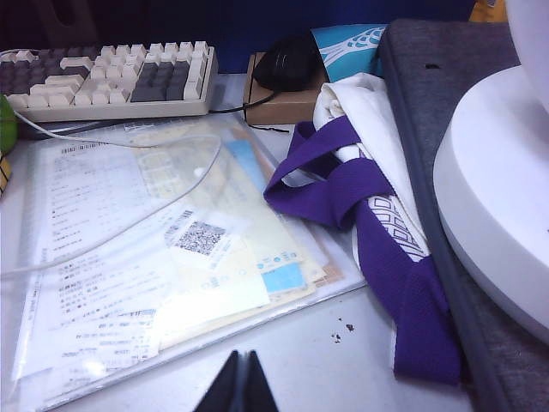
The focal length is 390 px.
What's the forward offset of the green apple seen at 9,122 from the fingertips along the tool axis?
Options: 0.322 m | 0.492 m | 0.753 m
0.322 m
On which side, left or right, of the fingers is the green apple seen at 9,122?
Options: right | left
left
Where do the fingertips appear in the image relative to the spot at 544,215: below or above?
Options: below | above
below
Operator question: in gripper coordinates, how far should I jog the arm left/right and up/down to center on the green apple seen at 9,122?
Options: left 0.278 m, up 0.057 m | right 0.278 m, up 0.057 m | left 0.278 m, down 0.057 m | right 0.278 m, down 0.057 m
left 0.278 m, down 0.057 m
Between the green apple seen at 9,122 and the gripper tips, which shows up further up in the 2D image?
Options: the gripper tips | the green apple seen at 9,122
the green apple seen at 9,122
